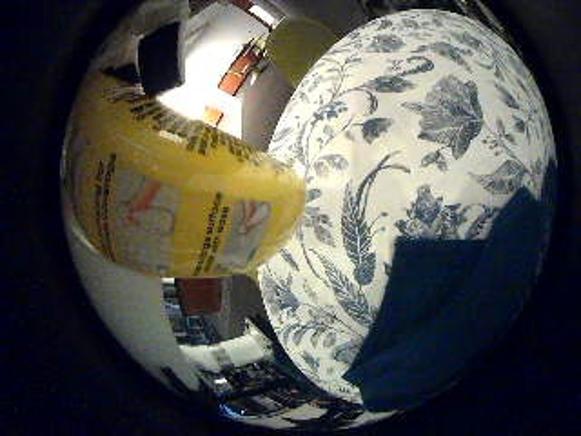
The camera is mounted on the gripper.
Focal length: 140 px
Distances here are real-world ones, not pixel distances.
line length the point at <336, 91> to the point at <354, 126>	8 cm
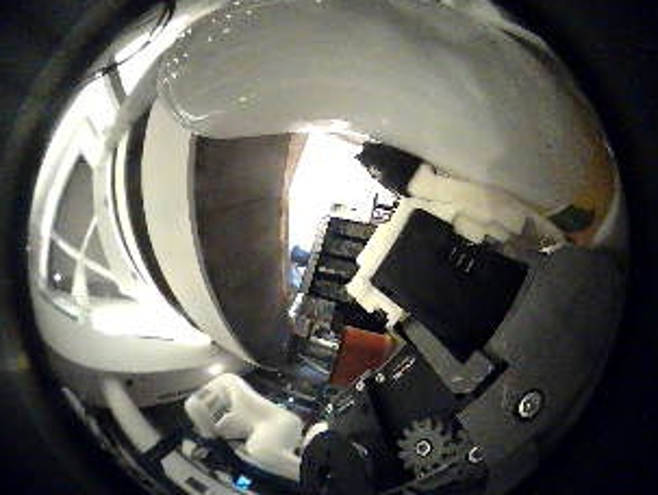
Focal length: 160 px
line length the point at <370, 348> to the point at <309, 278>	165 cm
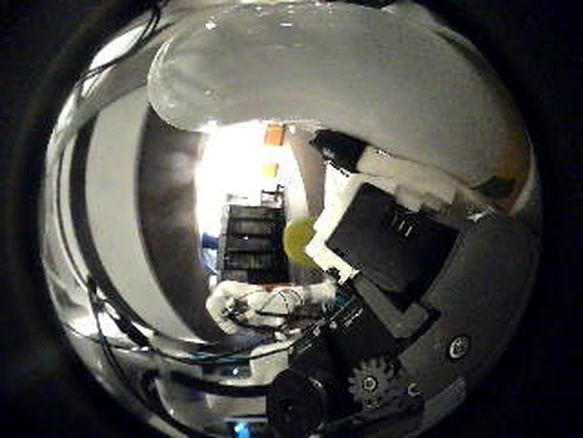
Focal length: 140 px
line length the point at <186, 219> to the point at <332, 190>	265 cm
